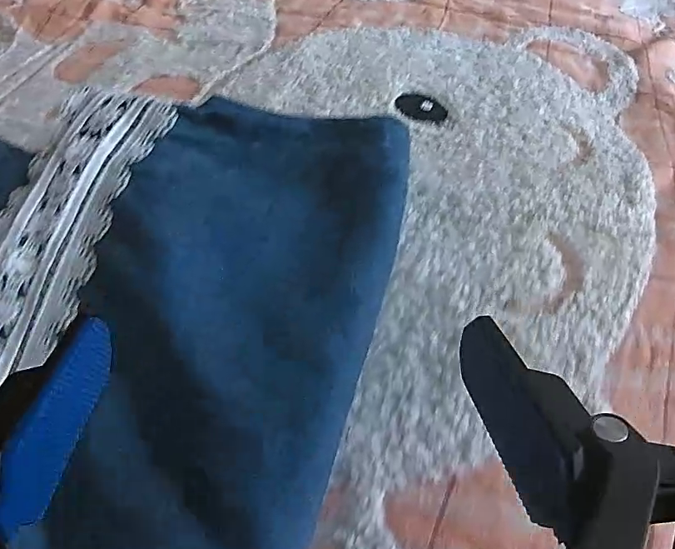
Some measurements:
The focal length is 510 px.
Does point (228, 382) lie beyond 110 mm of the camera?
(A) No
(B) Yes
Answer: B
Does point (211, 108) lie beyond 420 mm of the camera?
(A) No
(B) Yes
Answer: A
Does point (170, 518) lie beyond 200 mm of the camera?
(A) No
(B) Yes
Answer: A
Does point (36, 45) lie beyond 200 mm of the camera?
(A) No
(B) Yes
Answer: B
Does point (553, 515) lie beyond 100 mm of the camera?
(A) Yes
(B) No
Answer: B
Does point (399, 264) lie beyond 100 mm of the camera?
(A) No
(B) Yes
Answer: B
